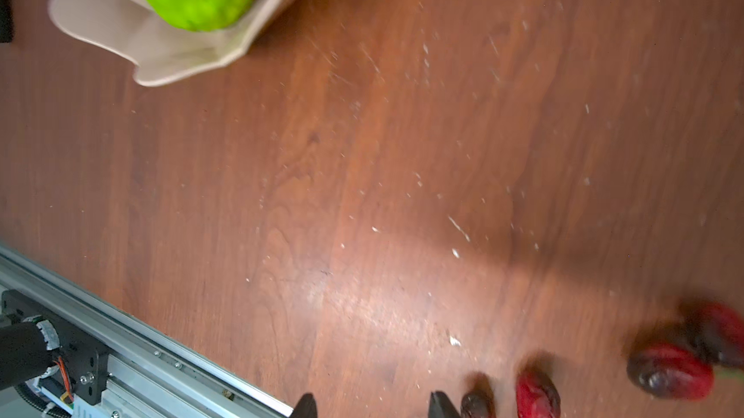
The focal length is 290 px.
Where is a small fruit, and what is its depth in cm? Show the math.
Location: (667, 371)
Endpoints: (660, 397), (681, 348)
Span in pixels = sqrt((681 - 660)^2 + (397 - 348)^2) = 53 px
Physical span ≈ 2.5 cm
Depth = focal length * physical span / span in pixels = 290 * 2.5 / 53 = 13.7 cm
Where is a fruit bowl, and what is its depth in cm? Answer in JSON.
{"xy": [112, 20], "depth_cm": 20.6}
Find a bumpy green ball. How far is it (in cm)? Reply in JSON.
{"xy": [190, 10], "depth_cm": 17.5}
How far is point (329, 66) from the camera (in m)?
0.207
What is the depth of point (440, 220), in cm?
19.2
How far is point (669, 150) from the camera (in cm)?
15.0
